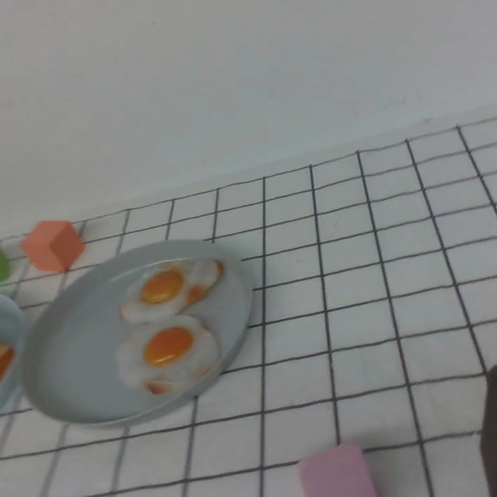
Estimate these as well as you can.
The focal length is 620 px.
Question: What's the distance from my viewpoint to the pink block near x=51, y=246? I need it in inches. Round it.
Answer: The pink block near x=51, y=246 sits about 23 inches away.

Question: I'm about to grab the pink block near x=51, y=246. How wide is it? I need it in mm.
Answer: The pink block near x=51, y=246: about 52 millimeters.

